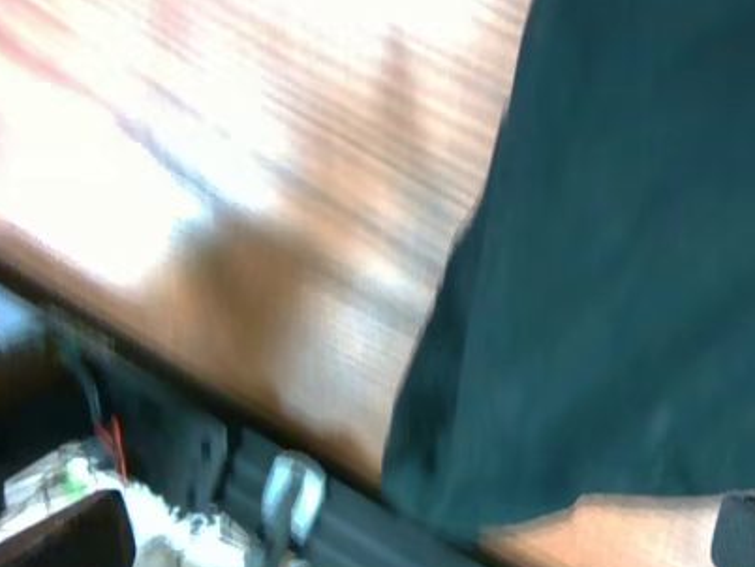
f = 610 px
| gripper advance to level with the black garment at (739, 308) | 9 centimetres |
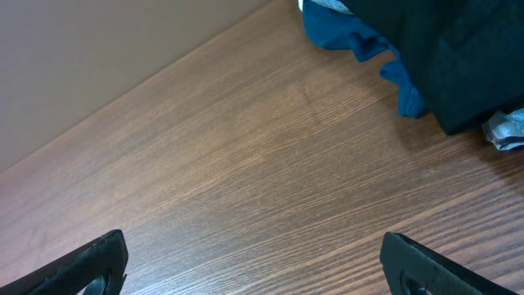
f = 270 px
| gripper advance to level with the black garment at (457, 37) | 14 centimetres |
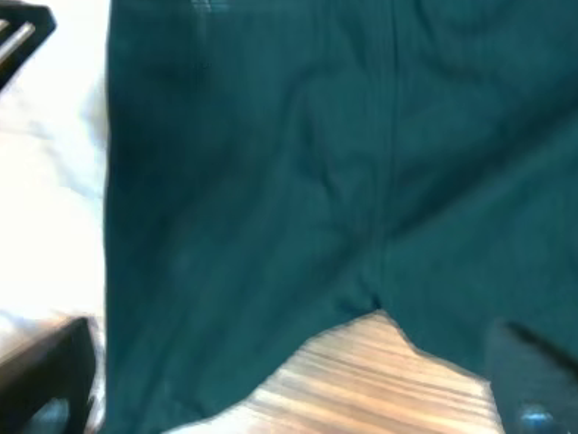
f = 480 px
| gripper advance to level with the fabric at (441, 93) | 23 centimetres |
